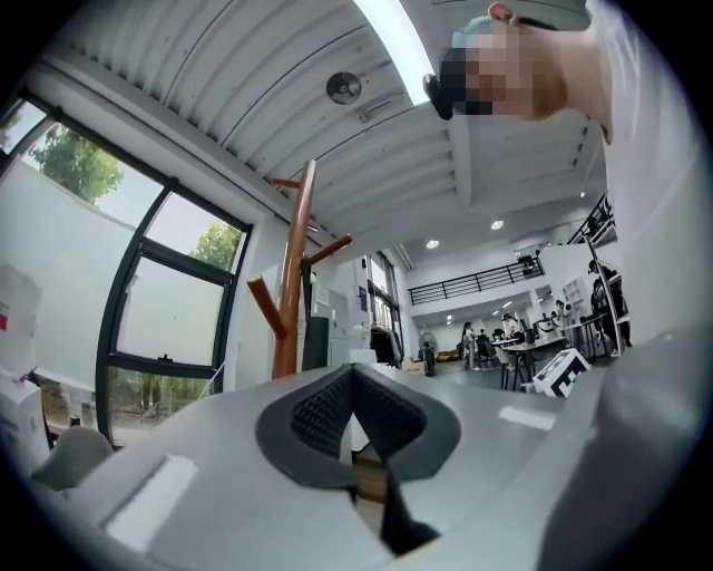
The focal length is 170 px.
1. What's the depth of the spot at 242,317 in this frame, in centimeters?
about 116.8 cm
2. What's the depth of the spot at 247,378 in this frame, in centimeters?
about 91.5 cm
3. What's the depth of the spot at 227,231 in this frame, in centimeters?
about 150.7 cm
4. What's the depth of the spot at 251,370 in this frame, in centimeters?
about 91.6 cm
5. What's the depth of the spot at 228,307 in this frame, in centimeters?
about 133.5 cm
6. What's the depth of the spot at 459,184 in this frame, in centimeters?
about 156.9 cm
